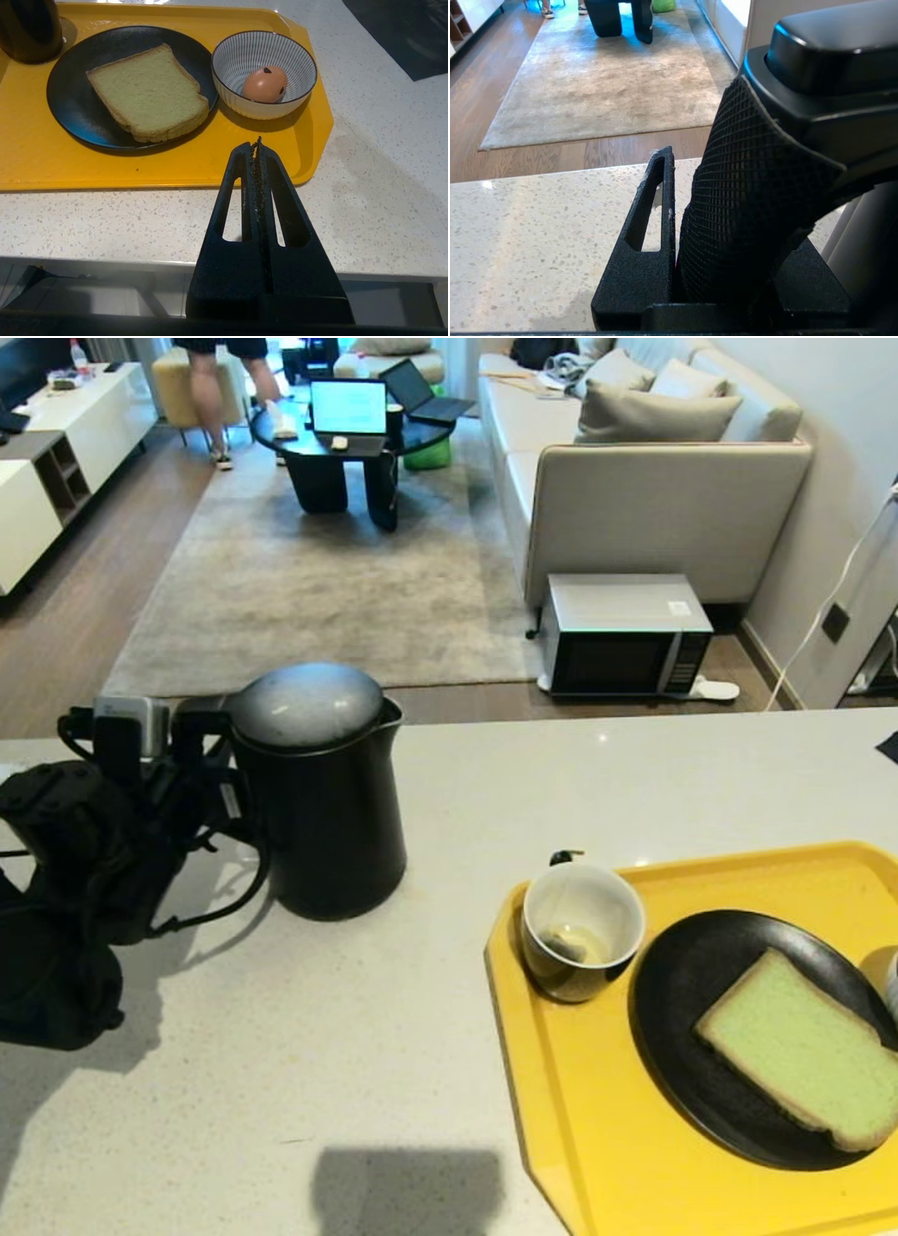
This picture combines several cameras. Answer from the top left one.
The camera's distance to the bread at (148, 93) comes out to 33.9cm.
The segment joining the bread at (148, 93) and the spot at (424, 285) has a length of 39.2cm.
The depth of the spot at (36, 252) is 28.0cm.
